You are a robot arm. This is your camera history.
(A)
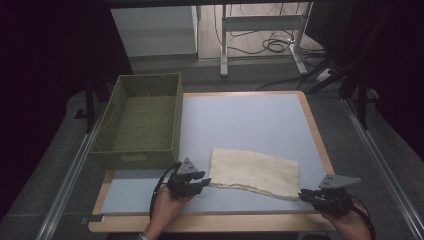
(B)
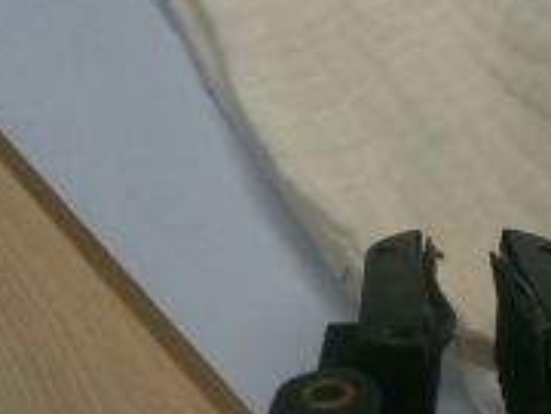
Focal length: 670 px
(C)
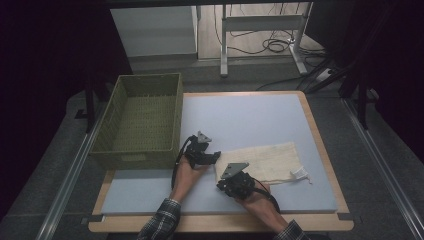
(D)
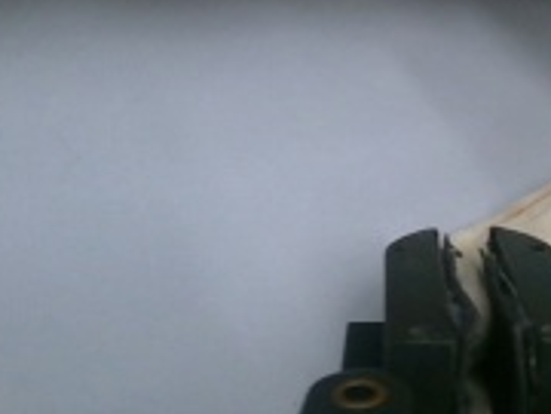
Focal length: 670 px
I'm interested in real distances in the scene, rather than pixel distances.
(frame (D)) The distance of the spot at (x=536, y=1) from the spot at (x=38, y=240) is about twelve centimetres.
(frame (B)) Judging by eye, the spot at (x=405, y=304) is eight centimetres from the camera.
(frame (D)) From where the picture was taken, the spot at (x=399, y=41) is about fifteen centimetres away.
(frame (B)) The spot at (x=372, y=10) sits nineteen centimetres from the camera.
